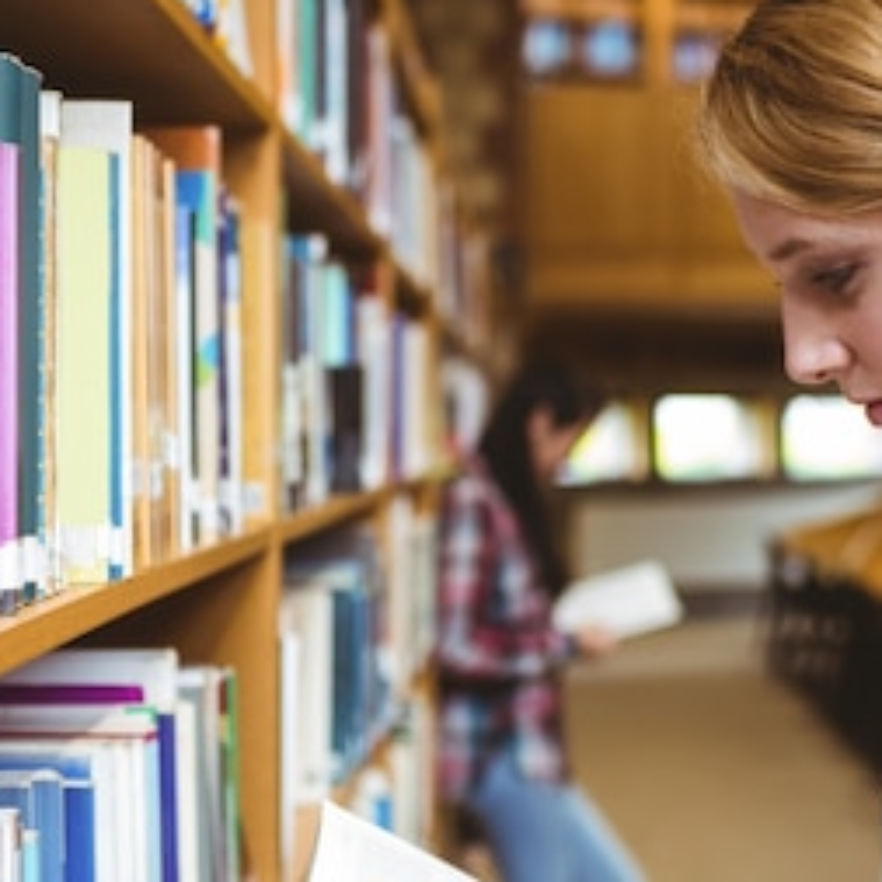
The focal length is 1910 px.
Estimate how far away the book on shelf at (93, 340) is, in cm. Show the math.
Edge pixels: (93, 99), (93, 581)
True size: about 31.8 cm
Size in pixels = 581 - 99 = 482 px
Distance = focal length * true size / size in pixels = 1910 * 31.8 / 482 = 126.0 cm
